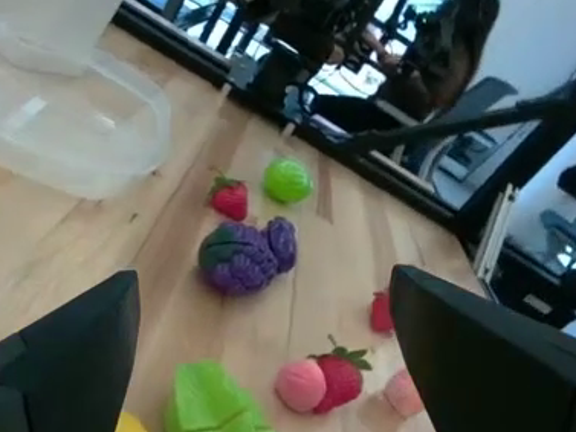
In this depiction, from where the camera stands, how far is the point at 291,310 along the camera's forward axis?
38.2 centimetres

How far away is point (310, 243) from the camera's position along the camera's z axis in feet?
1.641

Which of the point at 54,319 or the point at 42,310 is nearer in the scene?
the point at 54,319

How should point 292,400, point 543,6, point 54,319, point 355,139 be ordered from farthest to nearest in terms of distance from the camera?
1. point 543,6
2. point 355,139
3. point 292,400
4. point 54,319

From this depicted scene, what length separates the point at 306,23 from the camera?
2.194ft

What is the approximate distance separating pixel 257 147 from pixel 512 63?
464.4 centimetres

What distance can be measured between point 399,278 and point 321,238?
1.378 feet

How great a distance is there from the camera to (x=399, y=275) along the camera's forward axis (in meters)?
0.107

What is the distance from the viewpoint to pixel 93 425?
76 mm

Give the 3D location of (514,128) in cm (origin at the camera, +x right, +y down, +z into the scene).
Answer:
(37.9, -14.9, 89.7)

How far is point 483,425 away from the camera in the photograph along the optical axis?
0.262ft

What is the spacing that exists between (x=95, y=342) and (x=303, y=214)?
477 mm

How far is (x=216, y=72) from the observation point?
735mm

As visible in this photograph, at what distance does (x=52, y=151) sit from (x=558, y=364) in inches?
11.47

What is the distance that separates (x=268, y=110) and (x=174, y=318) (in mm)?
502

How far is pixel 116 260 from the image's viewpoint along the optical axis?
1.015ft

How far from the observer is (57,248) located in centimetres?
28.6

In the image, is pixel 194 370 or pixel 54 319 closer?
pixel 54 319

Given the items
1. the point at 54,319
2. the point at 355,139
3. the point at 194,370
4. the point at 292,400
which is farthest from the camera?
the point at 355,139

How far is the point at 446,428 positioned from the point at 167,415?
17.5 cm

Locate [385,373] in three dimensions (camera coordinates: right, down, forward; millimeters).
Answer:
(73, 120, 394)

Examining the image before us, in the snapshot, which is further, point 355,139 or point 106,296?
point 355,139

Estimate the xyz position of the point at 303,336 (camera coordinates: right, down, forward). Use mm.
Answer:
(10, 88, 367)
